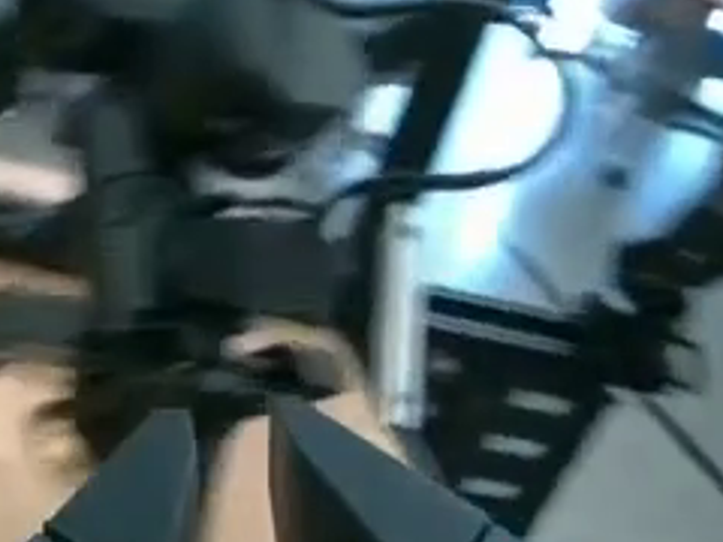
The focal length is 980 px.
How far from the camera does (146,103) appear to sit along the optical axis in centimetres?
37.3

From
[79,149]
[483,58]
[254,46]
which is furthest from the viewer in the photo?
[483,58]

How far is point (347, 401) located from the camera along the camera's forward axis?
25.38 inches

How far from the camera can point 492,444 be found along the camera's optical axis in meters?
0.807

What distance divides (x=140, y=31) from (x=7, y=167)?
381mm

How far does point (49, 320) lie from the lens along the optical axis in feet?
1.016

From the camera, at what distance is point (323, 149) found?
1.230ft

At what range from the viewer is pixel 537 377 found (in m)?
0.794

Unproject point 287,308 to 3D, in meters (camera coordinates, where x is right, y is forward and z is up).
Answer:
(-0.027, 0.348, -0.013)

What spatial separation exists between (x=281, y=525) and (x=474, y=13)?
22.18 inches

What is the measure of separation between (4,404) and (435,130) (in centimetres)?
33.8

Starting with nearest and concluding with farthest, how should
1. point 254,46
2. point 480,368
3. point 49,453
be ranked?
point 254,46
point 49,453
point 480,368

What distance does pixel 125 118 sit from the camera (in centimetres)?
38.7

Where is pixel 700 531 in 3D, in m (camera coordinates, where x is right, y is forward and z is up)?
(0.769, 2.522, -0.612)

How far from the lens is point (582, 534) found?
229.1cm

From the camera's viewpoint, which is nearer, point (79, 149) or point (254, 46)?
point (254, 46)

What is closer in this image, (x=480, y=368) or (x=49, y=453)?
(x=49, y=453)

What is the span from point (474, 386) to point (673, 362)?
15.8cm

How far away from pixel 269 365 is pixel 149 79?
0.126m

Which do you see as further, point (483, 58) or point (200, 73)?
point (483, 58)

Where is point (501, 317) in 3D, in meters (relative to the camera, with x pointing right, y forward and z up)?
(0.104, 0.812, -0.037)

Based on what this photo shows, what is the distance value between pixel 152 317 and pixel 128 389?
32 millimetres

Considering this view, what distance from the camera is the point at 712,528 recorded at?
8.413ft
